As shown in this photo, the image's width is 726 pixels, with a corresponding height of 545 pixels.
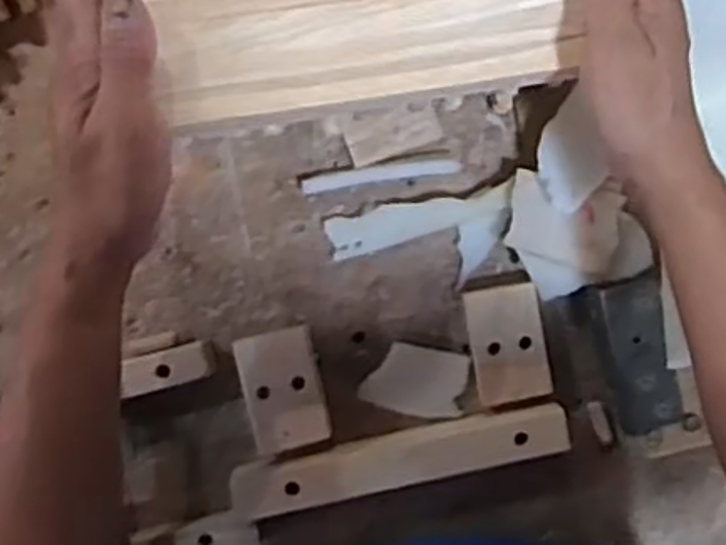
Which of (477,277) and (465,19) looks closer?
(465,19)

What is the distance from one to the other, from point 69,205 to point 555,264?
0.306 metres

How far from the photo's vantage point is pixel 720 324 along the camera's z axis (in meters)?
0.468

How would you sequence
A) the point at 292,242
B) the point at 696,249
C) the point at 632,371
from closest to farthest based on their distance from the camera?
the point at 696,249, the point at 632,371, the point at 292,242

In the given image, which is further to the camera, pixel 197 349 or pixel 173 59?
pixel 197 349

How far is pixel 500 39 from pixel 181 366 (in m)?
0.303

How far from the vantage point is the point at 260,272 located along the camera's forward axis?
2.227 ft

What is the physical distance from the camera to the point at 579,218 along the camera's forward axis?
0.628m

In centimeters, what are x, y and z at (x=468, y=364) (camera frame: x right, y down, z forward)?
(7.3, 6.4, 67.0)

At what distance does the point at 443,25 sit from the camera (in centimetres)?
50.9

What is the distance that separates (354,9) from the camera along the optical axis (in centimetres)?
51.2

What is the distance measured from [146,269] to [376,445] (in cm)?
19.6

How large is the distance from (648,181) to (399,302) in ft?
0.783

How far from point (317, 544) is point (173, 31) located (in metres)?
0.357

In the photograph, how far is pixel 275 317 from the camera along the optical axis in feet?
2.250

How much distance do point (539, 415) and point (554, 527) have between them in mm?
88

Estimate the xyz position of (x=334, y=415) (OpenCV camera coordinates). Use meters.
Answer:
(-0.019, 0.098, 0.679)

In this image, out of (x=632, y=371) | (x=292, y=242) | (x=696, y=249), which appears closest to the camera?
(x=696, y=249)

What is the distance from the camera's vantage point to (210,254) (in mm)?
683

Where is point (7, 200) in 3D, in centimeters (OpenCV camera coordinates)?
(-23.3, -4.8, 68.2)

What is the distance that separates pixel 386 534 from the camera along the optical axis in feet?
2.198

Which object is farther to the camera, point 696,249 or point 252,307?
point 252,307

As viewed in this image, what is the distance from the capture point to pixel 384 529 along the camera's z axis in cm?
66.8
